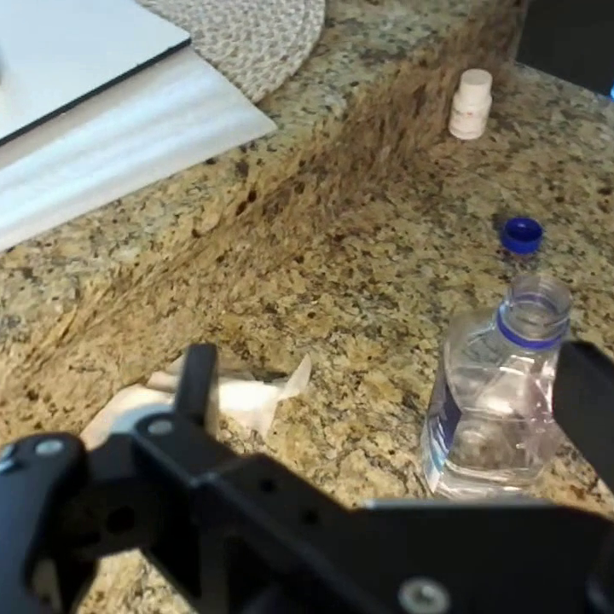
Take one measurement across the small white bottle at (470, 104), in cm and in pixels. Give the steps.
Real span ≈ 6.4 cm
Edge pixels: (461, 140), (480, 69)
Span in pixels = √((480 - 461)² + (140 - 69)²) = 73 px
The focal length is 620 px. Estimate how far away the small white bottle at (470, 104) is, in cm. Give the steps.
Distance = focal length × real span / span in pixels = 620 × 6.4 / 73 = 54.4 cm
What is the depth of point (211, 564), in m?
0.098
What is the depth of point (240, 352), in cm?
46.8
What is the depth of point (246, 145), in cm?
43.2
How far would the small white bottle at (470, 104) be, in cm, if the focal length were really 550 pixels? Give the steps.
Distance = focal length × real span / span in pixels = 550 × 6.4 / 73 = 48.2 cm
